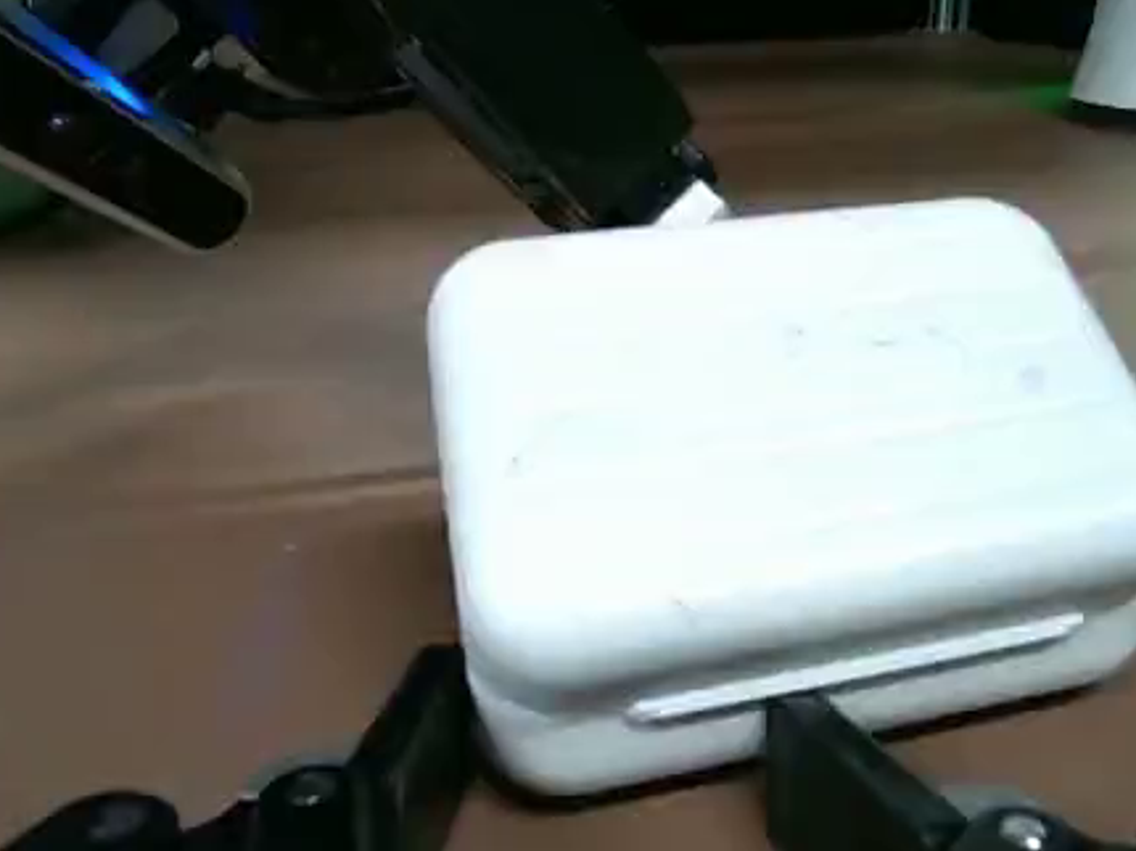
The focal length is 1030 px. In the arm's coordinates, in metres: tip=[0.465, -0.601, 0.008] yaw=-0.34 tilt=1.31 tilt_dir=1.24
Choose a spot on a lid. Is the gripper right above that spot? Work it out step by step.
Lid: pixel (743, 442)
Going straight down, the gripper lands at: (632, 698)
Offset right in the image ≈ 0.019 m
Offset up in the image ≈ 0.008 m
Image right, in the arm's axes = (cos(yaw), sin(yaw)) = (cos(-0.34), sin(-0.34)) = (0.943, -0.333)
Image up, in the arm's axes = (-sin(yaw), cos(yaw)) = (0.333, 0.943)
Move = offset right × image right + offset up × image up = 0.019 × (0.943, -0.333) + 0.008 × (0.333, 0.943) = (0.021, 0.001) m
Goal = tip + move = (0.465, -0.601) + (0.021, 0.001) = (0.486, -0.600) m
Length of the move = √(0.021² + 0.001²) = 0.021 m
Lined up (within 0.02 m)? 0.021 ≥ 0.02, so no
